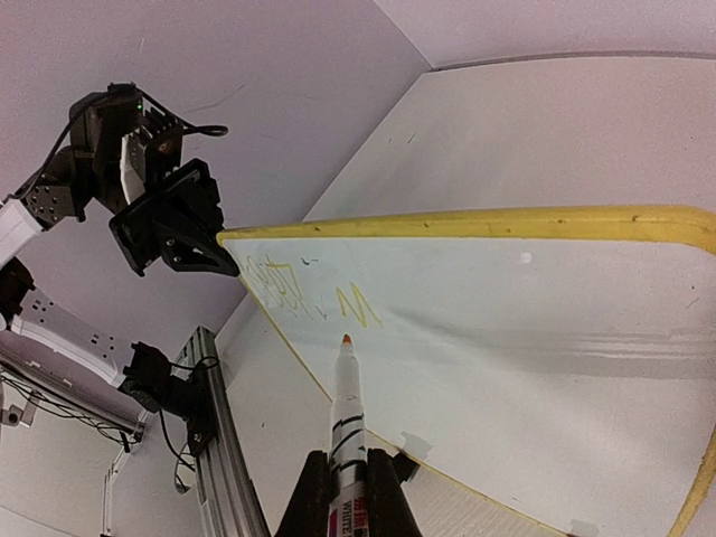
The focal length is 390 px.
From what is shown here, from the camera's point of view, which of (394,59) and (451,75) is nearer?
(451,75)

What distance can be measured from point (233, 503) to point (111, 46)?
2.447 feet

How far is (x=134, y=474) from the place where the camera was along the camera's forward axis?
678 mm

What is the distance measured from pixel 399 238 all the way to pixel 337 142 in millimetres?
662

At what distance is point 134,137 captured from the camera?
0.224m

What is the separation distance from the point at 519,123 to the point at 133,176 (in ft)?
1.437

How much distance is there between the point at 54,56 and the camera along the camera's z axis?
1.534ft

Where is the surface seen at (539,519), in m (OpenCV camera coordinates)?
(0.119, 0.157, 0.186)

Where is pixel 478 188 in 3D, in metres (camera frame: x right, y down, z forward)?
(0.152, -0.096, 0.431)

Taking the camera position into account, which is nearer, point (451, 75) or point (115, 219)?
point (115, 219)

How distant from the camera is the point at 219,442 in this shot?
19.91 inches

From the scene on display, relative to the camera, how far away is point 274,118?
67.6 cm

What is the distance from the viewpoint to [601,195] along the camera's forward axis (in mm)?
298

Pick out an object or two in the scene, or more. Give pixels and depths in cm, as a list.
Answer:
- white marker [348,403]: 10.7 cm
- M-like letter [360,304]: 17.5 cm

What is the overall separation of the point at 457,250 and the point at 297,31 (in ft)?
2.294

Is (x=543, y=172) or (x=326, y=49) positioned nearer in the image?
(x=543, y=172)

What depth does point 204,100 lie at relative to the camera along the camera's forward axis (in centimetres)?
61.5

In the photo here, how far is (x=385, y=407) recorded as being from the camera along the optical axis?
24.3 cm
